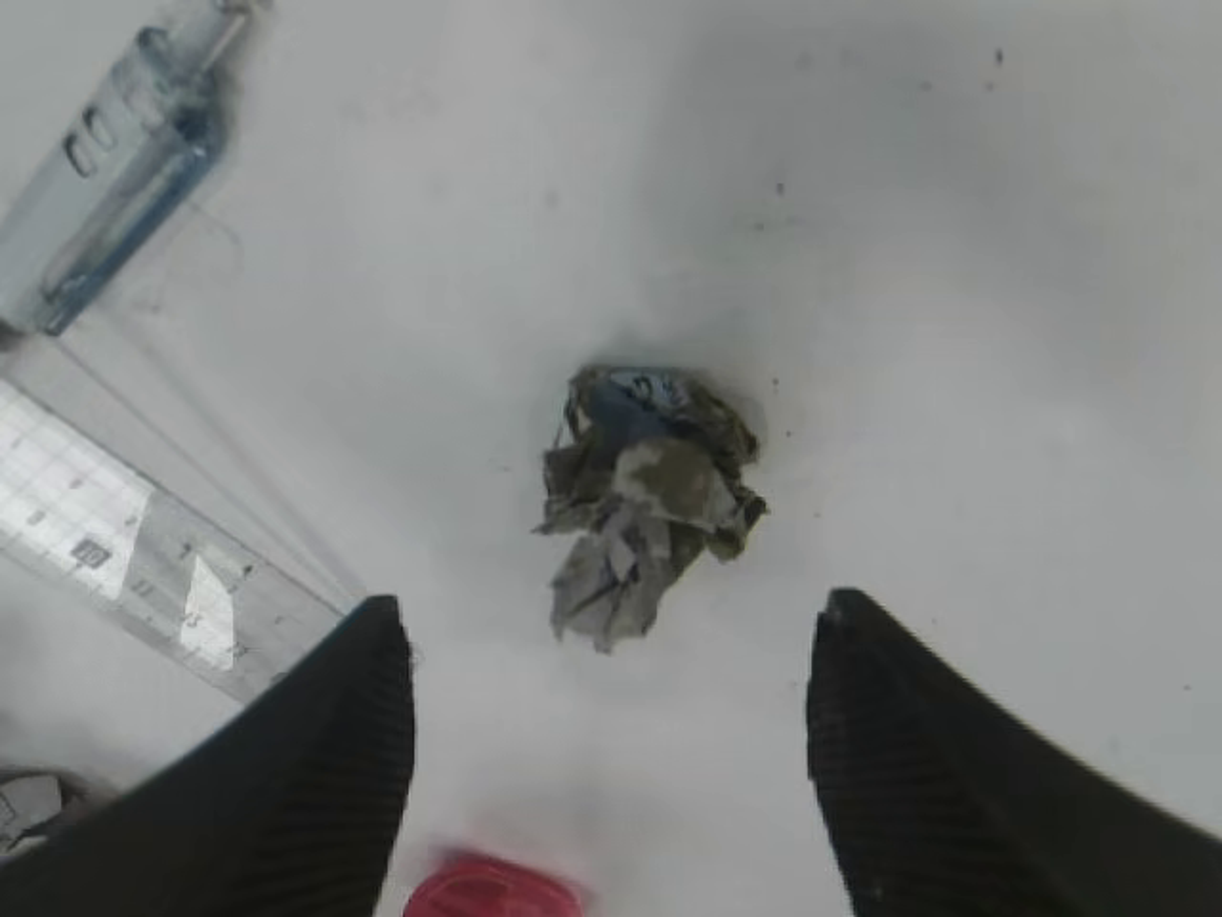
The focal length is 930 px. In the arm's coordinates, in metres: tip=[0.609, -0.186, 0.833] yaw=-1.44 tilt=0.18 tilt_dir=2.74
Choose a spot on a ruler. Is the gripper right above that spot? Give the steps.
Ruler: at (90, 526)
Going straight down, the gripper lands at: (609, 583)
Gap right in the picture ≈ -0.089 m
Gap up in the picture ≈ -0.015 m (measured parallel to the ground, though from here the point appears above the landing spot)
Picture right, in the arm's axes = (cos(yaw), sin(yaw)) = (cos(-1.44), sin(-1.44)) = (0.130, -0.991)
Picture up, in the arm's axes = (-sin(yaw), cos(yaw)) = (0.991, 0.130)
Move = gap right · picture right + gap up · picture up = -0.089 · (0.130, -0.991) + (-0.015) · (0.991, 0.130) = (-0.026, 0.086) m
Goal = tip + move = (0.609, -0.186) + (-0.026, 0.086) = (0.583, -0.100) m
Length of the move = √((-0.026)² + 0.086²) = 0.090 m
Lined up (within 0.02 m)? 0.090 ≥ 0.02, so no
